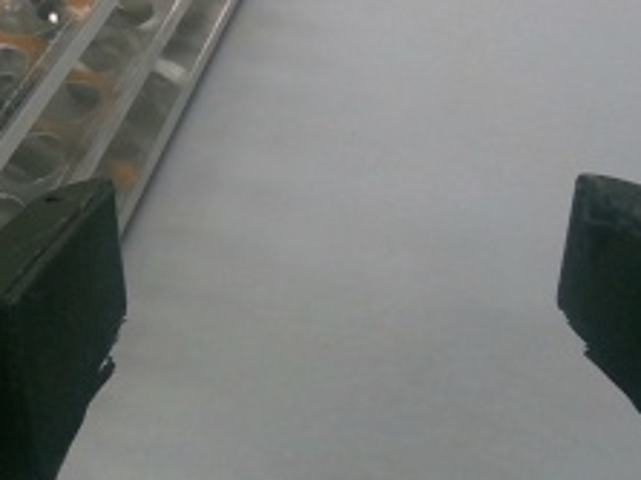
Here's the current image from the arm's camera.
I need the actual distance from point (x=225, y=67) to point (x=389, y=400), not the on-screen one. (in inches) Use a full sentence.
The real-world distance between point (x=225, y=67) and point (x=389, y=400) is approximately 6.2 inches.
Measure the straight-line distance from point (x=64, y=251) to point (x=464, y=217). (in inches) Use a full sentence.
From point (x=64, y=251) to point (x=464, y=217) it is 6.1 inches.
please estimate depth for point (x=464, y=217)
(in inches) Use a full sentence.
Measured from the camera, point (x=464, y=217) is 8.3 inches away.
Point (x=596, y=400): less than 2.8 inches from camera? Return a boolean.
false
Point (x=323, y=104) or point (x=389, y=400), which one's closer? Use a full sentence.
Looking at point (x=389, y=400) and point (x=323, y=104), what sits nearer the lens is point (x=389, y=400).
